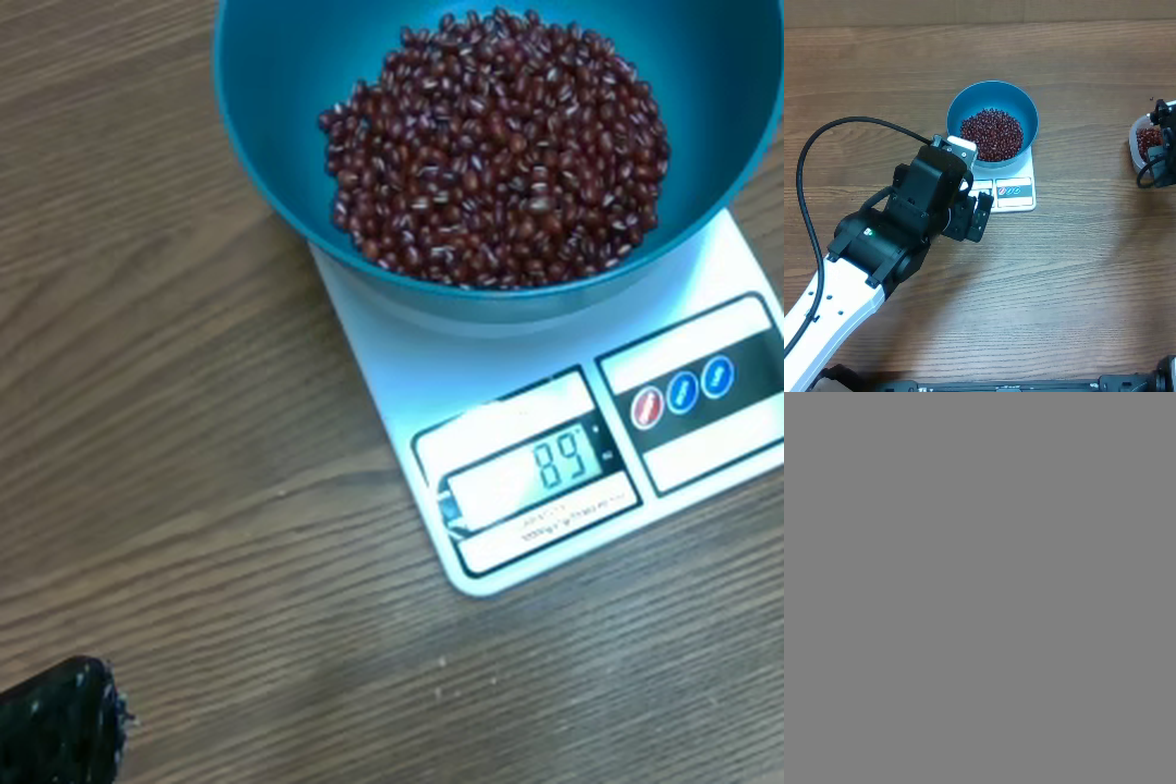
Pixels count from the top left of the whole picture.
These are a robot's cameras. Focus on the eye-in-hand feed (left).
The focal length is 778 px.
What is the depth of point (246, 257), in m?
0.319
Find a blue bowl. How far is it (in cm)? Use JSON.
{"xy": [500, 120], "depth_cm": 27.4}
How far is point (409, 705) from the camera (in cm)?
27.6
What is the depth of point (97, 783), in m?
0.091
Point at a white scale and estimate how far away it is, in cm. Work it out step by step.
Pixel: (592, 415)
Opposite edges: (387, 429), (764, 272)
Apparent size = sqrt((764 - 387)**2 + (429 - 272)**2) = 408 px
Real size ~ 15.1 cm
Depth = focal length * real size / apparent size = 778 * 15.1 / 408 = 28.8 cm
